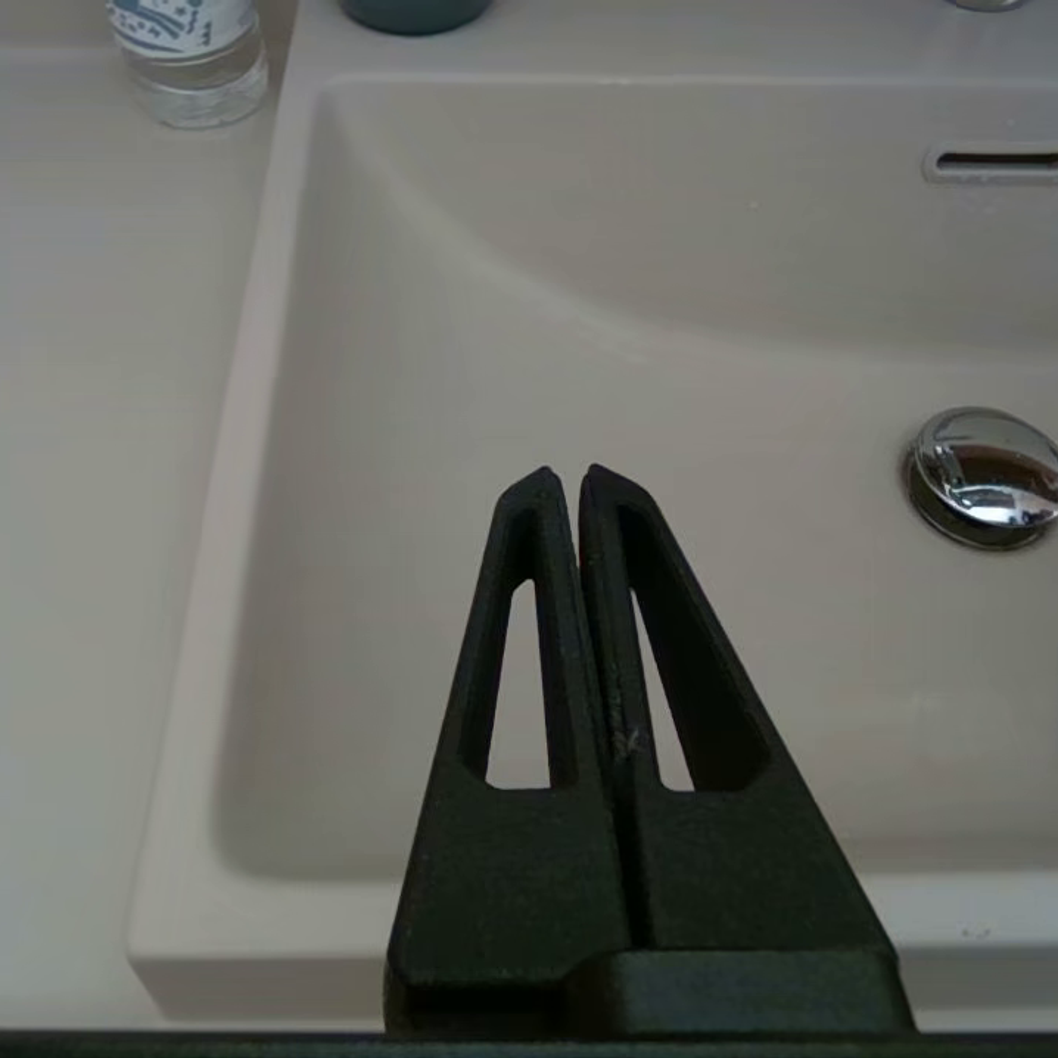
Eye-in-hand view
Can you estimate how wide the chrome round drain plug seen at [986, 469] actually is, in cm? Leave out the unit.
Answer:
6.9
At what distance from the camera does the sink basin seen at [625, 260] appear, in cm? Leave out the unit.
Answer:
45.4
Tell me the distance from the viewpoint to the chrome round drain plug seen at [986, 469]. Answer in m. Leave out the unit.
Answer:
0.434
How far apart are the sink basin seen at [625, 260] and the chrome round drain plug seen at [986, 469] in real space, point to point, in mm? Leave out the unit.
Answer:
191
